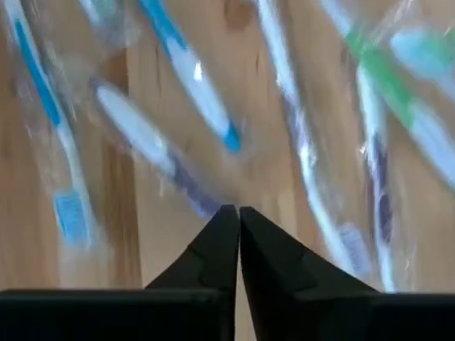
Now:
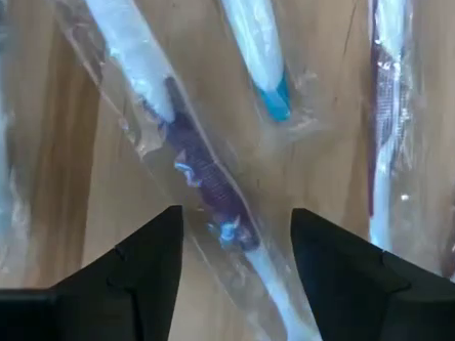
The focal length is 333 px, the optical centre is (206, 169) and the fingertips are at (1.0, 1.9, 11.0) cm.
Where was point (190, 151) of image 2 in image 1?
[188, 188]
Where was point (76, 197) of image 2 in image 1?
[129, 220]
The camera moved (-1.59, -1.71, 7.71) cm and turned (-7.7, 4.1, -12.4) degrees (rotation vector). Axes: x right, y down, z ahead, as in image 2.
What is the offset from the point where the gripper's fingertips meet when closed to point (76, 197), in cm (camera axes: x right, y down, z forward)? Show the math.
Same point in image 1: (129, 220)
Lens distortion: small
With the camera's turn undone = (129, 220) rotated by (7.7, -4.1, 12.4) degrees = (100, 155)
Disparity in y = 155 - 197 = -42 px
Pixels from centre = 155 - 169 = -14 px
Depth = (focal length * move down - pixels from centre * move ahead) / disparity = (333 * (-1.71) - (-14) * 7.71) / (-42) = (-569.43 - (-107.94)) / (-42) = -461.49 / (-42) = 11.0 cm
Right of the camera = (x - centre x) * depth / focal length = (76 - 206) * 11.0 / 333 = -4.3 cm
Down from the camera = (y - centre y) * depth / focal length = (197 - 169) * 11.0 / 333 = 0.9 cm
From the fingertips = (right, down, depth) - fingertips = (-4.3, 0.9, 11.0) - (1.0, 1.9, 11.0) = (-5.3, -1.0, 0.0) cm
If I closed now, would that point be between the fingertips? no
